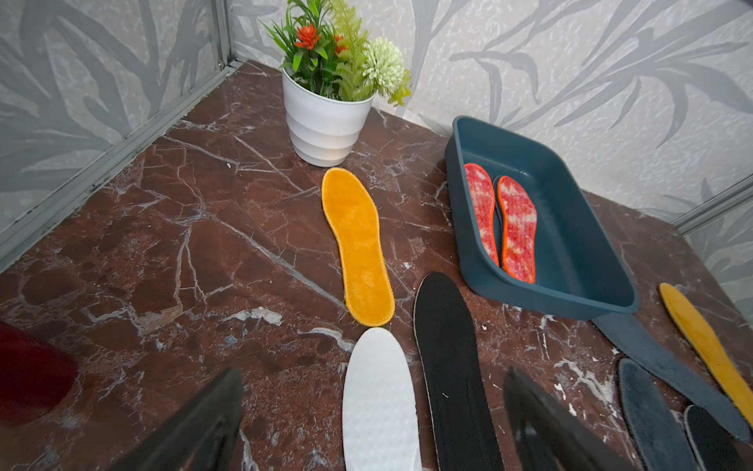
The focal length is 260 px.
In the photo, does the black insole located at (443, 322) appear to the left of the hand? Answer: No.
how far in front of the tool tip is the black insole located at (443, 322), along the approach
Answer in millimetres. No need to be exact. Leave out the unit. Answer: 177
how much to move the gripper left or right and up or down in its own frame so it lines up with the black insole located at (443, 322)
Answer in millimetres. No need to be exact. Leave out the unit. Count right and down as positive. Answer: 83, 145
